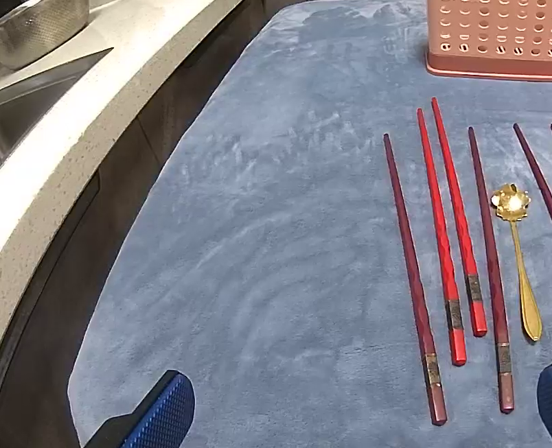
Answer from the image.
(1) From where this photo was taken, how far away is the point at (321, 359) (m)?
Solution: Around 0.235m.
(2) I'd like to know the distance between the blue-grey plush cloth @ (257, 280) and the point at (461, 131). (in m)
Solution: Around 0.214m.
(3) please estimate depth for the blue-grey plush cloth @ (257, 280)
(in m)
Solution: Around 0.284m.
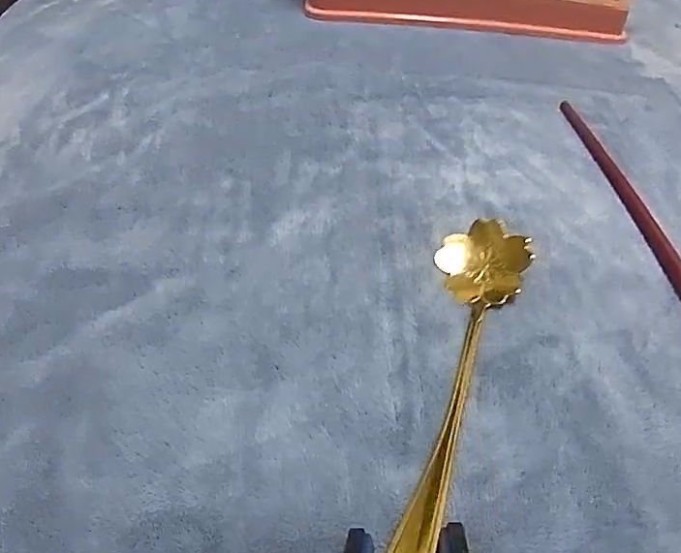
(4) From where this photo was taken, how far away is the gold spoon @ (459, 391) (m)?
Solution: Around 0.146m.
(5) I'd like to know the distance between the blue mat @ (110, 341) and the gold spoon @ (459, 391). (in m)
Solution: Around 0.097m.
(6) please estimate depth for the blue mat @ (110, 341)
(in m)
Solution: Around 0.160m.
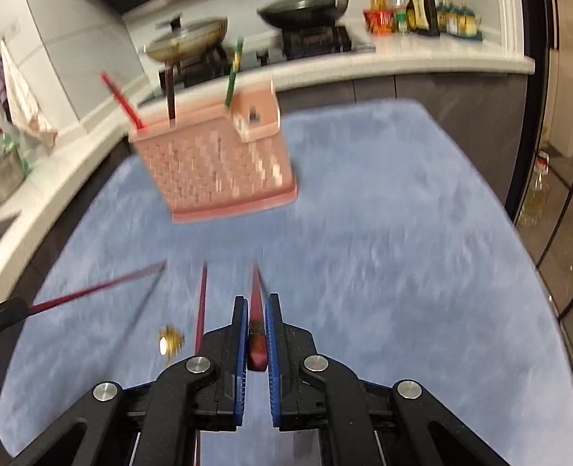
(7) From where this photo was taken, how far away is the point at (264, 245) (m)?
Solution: Around 0.351m.
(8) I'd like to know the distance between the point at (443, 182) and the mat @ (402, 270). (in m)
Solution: Around 0.161m.
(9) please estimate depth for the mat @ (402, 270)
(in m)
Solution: Around 0.287m.
